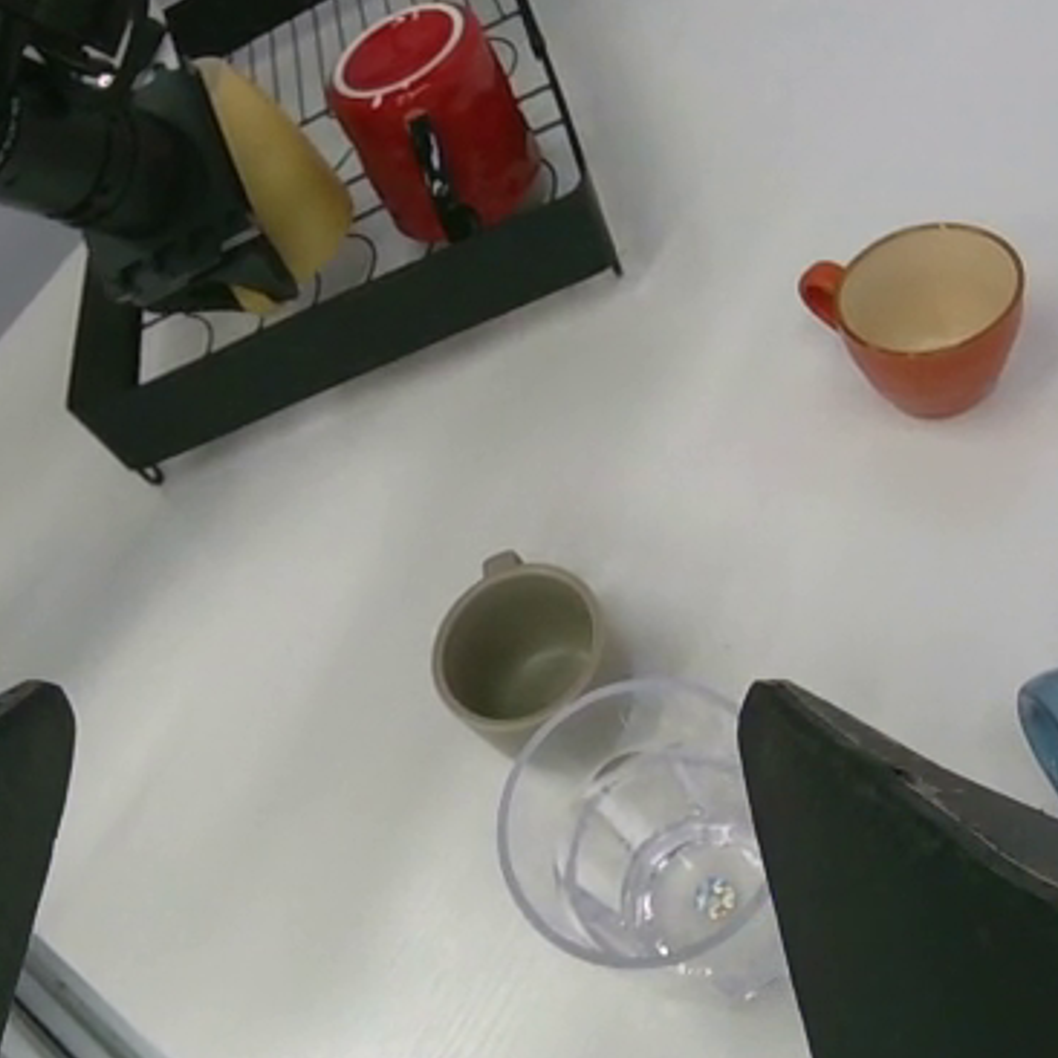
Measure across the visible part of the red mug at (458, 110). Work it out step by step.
Physical span ≈ 8.1 cm
Edges: (363, 158), (511, 84)
Span in the image = √((511 − 363)² + (158 − 84)²) = 165 px
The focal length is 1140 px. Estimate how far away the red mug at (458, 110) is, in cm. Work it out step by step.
Distance from the camera = focal length × physical span / span in the image = 1140 × 8.1 / 165 = 56.0 cm
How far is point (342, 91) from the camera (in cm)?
54.5
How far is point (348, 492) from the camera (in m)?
0.561
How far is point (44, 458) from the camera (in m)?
0.692
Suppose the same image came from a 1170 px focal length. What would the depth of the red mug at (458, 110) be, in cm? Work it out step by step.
Distance from the camera = focal length × physical span / span in the image = 1170 × 8.1 / 165 = 57.4 cm
